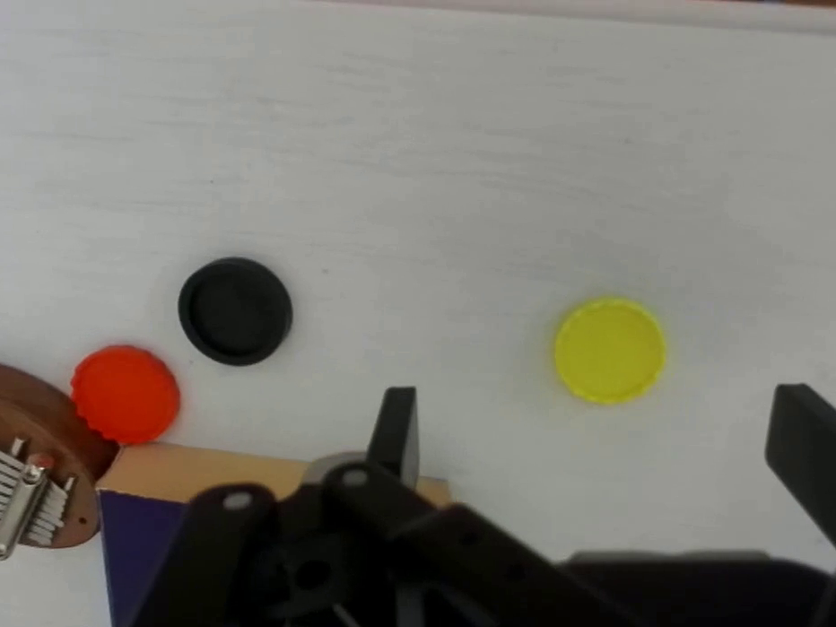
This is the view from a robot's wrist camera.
Suppose the photo fades out column by column, beginning on the right. Is the rounded wooden thumb piano gone before the middle of the picture?
no

If the black disc at (237, 315) and the rounded wooden thumb piano got mixed up and traded places, where would the black disc at (237, 315) sit relative to the rounded wooden thumb piano afterward, left or right?
left

If the photo is rotated 180 degrees, on which side of the yellow disc at (611, 339) does the black disc at (237, 315) appear, right or left?
right

Cropping slivers off the image's upper edge, which object is lost sooner, the rounded wooden thumb piano or the yellow disc at (611, 339)?
the yellow disc

